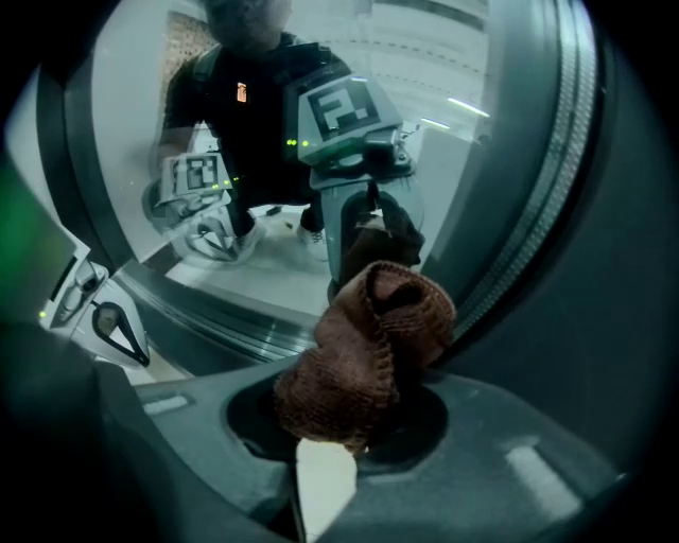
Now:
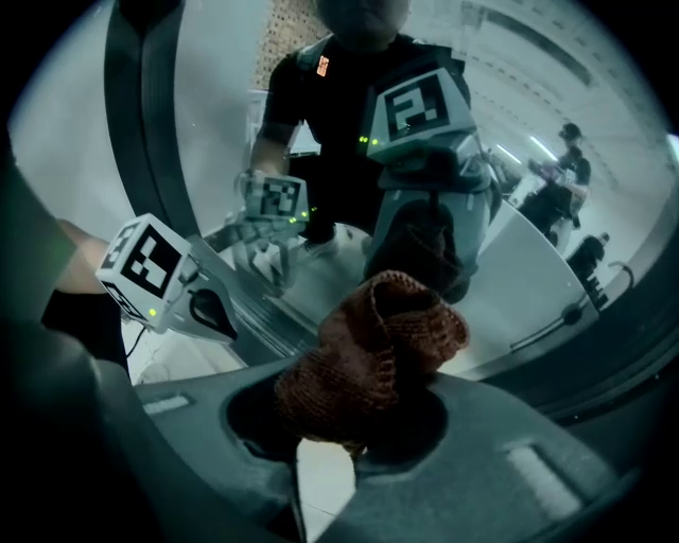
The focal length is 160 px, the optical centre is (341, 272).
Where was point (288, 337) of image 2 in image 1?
[212, 321]
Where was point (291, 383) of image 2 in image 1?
on the gripper
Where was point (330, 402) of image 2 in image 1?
on the gripper
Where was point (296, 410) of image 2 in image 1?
on the gripper
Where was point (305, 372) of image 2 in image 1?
on the gripper
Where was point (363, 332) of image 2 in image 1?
on the gripper
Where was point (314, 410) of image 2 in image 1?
on the gripper
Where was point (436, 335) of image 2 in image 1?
on the gripper
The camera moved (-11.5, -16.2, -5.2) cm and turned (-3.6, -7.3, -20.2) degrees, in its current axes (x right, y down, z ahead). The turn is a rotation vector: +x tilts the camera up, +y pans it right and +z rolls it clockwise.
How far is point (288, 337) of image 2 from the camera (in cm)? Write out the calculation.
Match in image 1: (212, 321)
Lens distortion: too large to triangulate
Depth by eye: about 35.4 cm
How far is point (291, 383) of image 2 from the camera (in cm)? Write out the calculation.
Match in image 1: it moves with the camera, so can't triangulate
Depth by eye: about 7.5 cm
